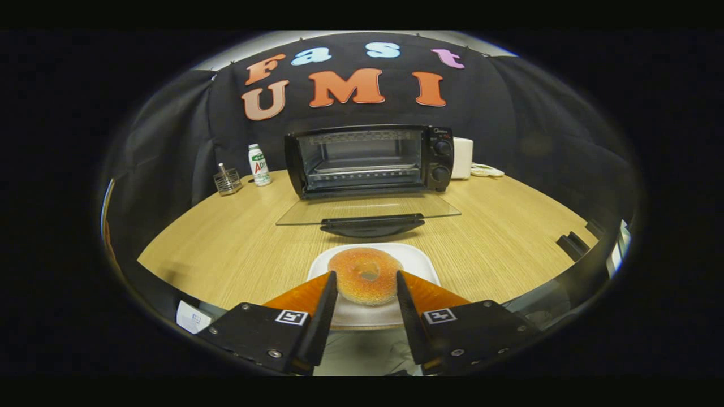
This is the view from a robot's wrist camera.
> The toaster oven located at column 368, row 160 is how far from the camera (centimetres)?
51.4 cm
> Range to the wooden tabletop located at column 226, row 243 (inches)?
10.5 in
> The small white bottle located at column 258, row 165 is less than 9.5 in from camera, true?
No
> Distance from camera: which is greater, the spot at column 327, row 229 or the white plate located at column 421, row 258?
The spot at column 327, row 229
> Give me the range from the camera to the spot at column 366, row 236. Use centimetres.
27.2 cm
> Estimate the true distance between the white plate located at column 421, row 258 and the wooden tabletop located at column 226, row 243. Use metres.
0.347 m
